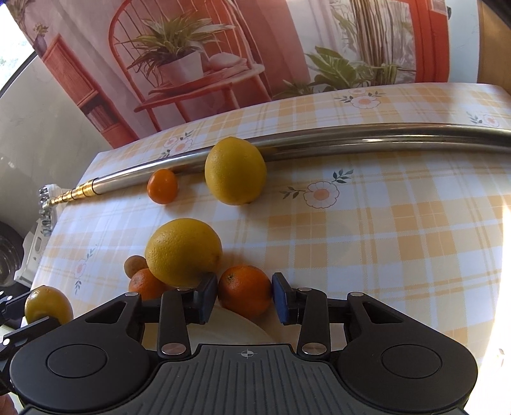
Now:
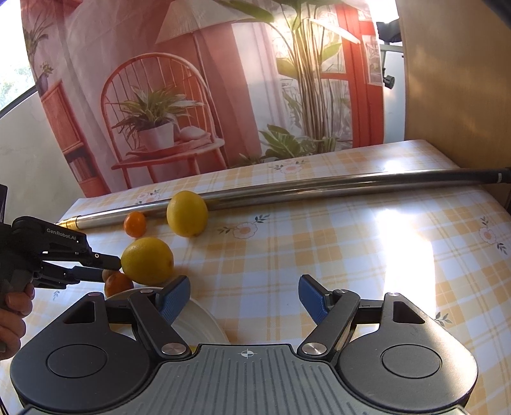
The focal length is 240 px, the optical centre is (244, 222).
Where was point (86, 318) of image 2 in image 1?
on the gripper
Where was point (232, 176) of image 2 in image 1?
[286, 109]
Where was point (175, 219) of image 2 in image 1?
[219, 182]
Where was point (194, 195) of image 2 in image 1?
[242, 144]
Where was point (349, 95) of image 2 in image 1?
[411, 20]
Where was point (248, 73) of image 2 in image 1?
out of view
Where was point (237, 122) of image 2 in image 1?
[278, 45]
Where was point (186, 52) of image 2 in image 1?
out of view
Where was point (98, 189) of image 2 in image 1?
[123, 135]
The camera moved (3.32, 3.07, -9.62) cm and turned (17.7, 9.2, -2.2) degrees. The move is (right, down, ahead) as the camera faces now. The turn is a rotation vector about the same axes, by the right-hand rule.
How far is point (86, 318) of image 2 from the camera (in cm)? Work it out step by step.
Match in image 1: it moves with the camera, so can't triangulate
Estimated depth ~ 6.6 cm
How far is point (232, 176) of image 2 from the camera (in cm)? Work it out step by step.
Match in image 1: (286, 109)
Lens distortion: too large to triangulate
Estimated depth ~ 43.1 cm
